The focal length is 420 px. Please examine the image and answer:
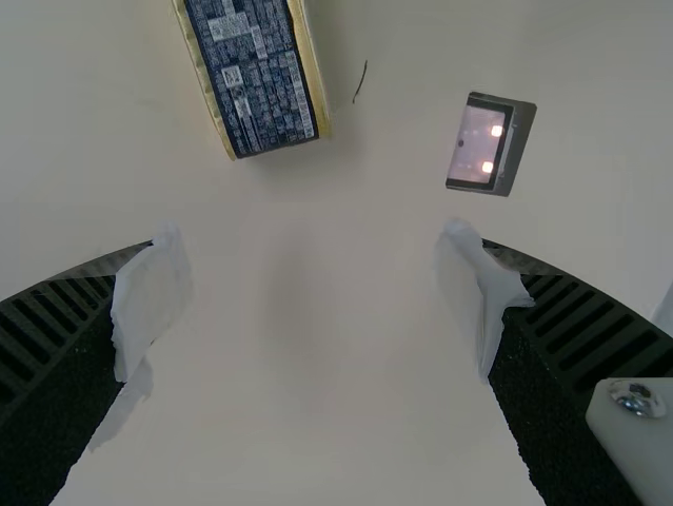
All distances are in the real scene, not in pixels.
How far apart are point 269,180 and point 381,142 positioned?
0.07m

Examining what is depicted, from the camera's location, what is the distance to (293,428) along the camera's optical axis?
322mm

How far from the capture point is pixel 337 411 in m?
0.33

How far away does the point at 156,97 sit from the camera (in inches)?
8.23

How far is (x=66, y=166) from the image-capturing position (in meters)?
0.21

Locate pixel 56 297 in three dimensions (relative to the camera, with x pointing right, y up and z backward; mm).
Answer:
(-60, -10, -88)

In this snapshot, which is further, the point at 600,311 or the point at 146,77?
the point at 146,77

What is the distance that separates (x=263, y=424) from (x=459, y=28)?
0.976 feet

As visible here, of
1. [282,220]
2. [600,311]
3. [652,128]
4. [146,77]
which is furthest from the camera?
[652,128]

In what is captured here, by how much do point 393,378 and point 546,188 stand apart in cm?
18.3

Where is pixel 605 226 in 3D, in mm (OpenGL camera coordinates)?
(211, 21, -322)

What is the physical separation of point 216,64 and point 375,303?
0.19 m

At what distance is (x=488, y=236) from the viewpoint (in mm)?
298

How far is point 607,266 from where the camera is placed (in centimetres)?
34.0

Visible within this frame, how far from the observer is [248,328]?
278 mm

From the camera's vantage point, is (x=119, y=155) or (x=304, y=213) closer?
(x=119, y=155)

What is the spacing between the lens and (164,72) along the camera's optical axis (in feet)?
0.67

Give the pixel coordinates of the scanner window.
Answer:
(478,146)
